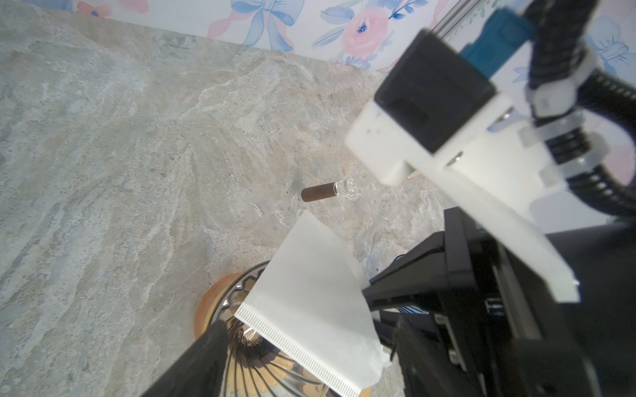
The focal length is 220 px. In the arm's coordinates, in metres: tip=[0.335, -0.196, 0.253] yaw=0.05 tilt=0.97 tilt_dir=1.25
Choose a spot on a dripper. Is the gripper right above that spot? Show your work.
Dripper: at (247, 354)
Where the gripper would land: (278, 326)
Error right in the image ≈ 0.014 m (as if seen from straight overhead; perspective puts the point's pixel left of the landing spot)
Error up in the image ≈ -0.029 m
Image right, in the arm's axes = (cos(yaw), sin(yaw)) = (cos(0.05), sin(0.05)) = (0.999, 0.050)
Image up, in the arm's axes = (-sin(yaw), cos(yaw)) = (-0.050, 0.999)
Move = error right * image right + error up * image up = 0.014 * (0.999, 0.050) + (-0.029) * (-0.050, 0.999) = (0.015, -0.028) m
Goal = tip + move = (0.335, -0.196) + (0.015, -0.028) = (0.350, -0.224) m
Distance to move = sqrt(0.015^2 + (-0.028)^2) = 0.032 m
Lined up (within 0.02 m)? 0.032 >= 0.02, so no
